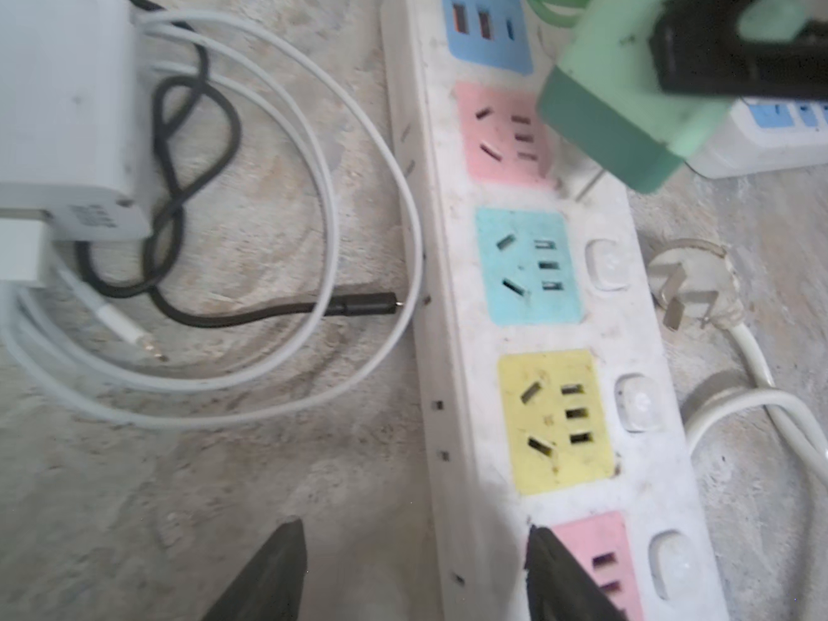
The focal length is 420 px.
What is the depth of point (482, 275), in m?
0.12
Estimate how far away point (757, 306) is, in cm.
21.2
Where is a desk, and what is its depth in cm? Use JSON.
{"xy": [225, 488], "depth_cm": 11.1}
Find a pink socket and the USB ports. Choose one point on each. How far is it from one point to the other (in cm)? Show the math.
Pink socket: pixel (505, 131), depth: about 13.7 cm
USB ports: pixel (484, 22), depth: about 15.0 cm
Difference across the image: about 4.2 cm
Depth difference = 15.0 - 13.7 = 1.3 cm
Straight-line distance = sqrt(difference across the image^2 + depth difference^2) = sqrt(4.2^2 + 1.3^2) = 4.4 cm
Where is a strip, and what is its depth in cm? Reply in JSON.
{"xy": [448, 267], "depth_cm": 11.9}
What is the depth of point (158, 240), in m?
0.12
